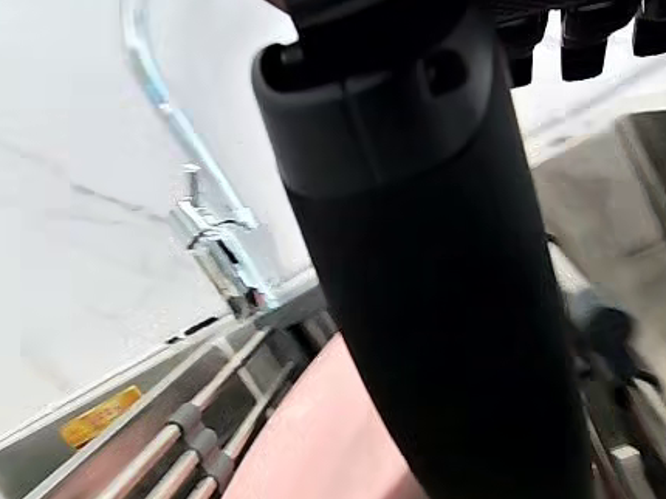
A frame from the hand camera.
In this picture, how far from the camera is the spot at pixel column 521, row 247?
Approx. 0.051 m
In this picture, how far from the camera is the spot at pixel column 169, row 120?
Approx. 0.446 m
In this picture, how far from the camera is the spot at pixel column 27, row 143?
Approx. 0.454 m
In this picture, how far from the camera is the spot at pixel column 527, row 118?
Approx. 0.445 m
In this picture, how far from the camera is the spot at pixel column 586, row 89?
Approx. 0.436 m
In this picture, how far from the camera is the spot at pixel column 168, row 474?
Approx. 0.282 m
